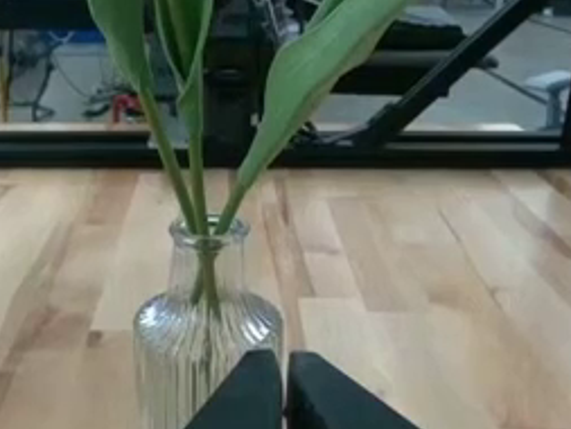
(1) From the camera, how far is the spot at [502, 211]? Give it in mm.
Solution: about 614 mm
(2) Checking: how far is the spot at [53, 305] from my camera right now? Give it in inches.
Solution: about 17.5 in
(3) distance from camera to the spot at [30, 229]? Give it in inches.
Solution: about 21.5 in
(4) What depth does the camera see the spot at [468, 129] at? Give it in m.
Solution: about 0.756 m
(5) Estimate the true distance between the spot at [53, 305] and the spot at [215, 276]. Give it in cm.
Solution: about 22.4 cm
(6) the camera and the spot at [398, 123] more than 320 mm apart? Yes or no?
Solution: yes
